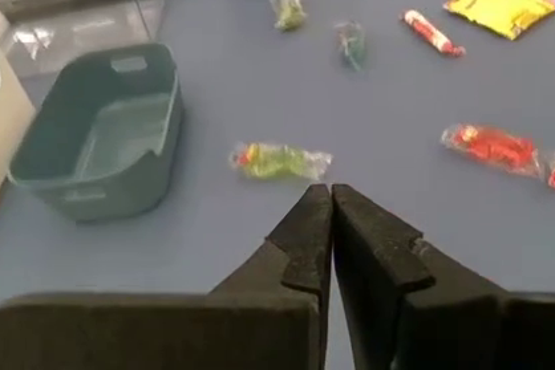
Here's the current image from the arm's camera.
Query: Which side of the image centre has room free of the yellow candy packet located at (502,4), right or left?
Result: left
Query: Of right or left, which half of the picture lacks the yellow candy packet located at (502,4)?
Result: left
